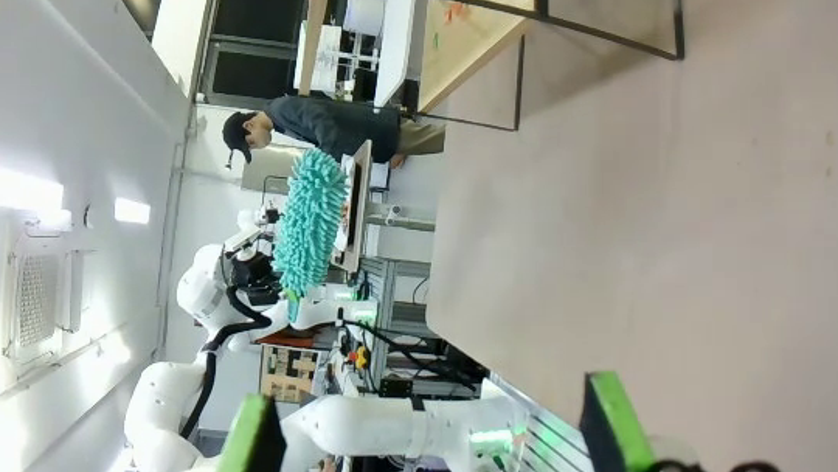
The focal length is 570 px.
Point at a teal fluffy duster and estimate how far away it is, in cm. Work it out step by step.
Pixel: (318, 183)
Edge pixels: (283, 217), (338, 231)
Apparent size = √((338 - 283)² + (231 - 217)²) = 57 px
Physical size ≈ 9.1 cm
Distance = focal length × physical size / apparent size = 570 × 9.1 / 57 = 91.0 cm
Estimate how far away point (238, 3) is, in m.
5.78
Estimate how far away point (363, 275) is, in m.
2.90
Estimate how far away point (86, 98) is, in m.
3.31
